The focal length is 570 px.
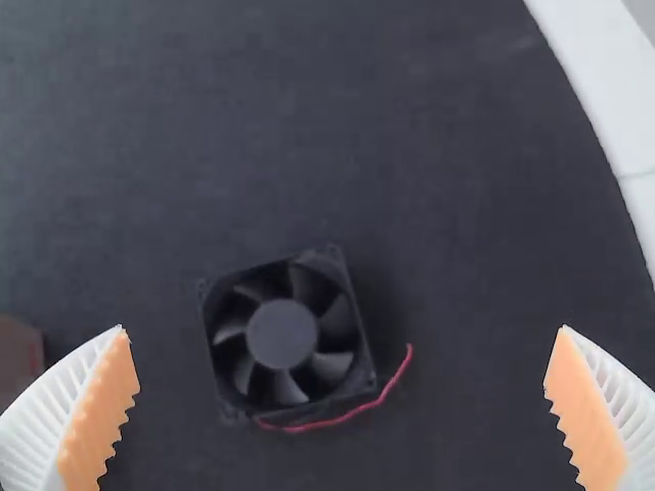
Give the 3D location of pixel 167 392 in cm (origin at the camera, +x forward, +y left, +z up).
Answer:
(34.8, 11.0, -8.9)

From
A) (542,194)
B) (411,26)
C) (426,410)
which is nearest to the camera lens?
(426,410)

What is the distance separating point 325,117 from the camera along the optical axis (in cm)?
41.3

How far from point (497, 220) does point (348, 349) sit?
13.6 cm

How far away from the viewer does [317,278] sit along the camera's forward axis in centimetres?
33.8

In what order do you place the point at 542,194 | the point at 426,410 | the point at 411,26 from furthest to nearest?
the point at 411,26 > the point at 542,194 > the point at 426,410

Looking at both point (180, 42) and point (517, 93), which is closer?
point (517, 93)

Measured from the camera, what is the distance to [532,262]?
0.355 metres

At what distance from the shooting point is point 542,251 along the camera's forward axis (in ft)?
1.171

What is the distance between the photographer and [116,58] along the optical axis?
1.529 feet

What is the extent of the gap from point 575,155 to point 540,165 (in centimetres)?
3.2

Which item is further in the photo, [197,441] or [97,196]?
[97,196]

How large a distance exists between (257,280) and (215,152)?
12.3 cm

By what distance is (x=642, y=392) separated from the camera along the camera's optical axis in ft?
0.326

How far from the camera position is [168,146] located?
1.370 feet

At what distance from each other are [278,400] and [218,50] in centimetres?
30.4

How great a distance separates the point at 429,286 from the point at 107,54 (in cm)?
37.0

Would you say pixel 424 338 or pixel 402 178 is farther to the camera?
pixel 402 178

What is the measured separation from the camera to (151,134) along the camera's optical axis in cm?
42.5

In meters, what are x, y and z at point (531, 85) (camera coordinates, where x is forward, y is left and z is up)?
(0.409, -0.157, 0.138)

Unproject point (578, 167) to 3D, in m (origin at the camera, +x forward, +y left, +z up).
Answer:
(0.377, -0.180, 0.067)

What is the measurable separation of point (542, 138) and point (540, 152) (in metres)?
0.014

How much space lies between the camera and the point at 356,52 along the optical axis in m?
0.435
